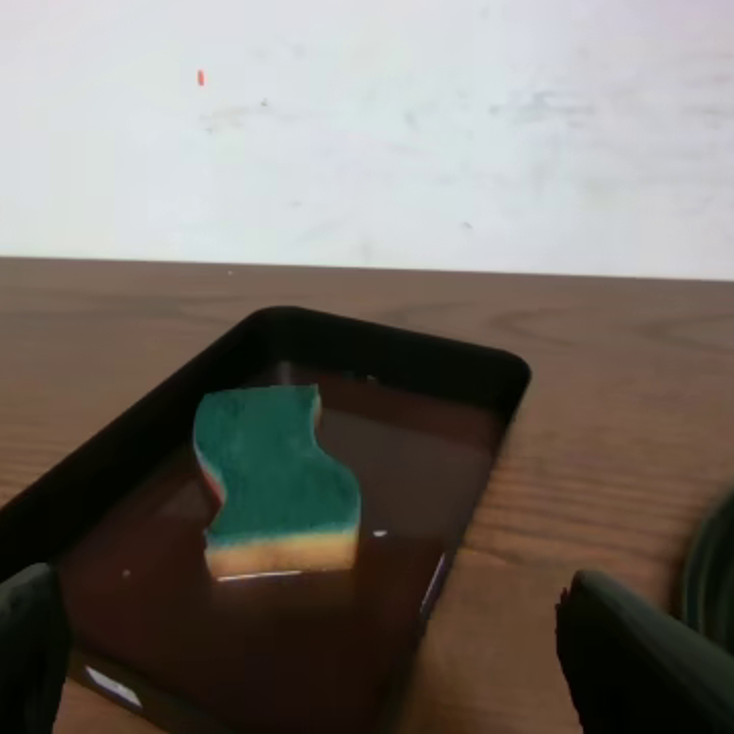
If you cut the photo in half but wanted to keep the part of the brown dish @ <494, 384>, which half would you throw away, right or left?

left

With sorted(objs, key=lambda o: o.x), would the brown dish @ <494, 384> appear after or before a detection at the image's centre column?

after

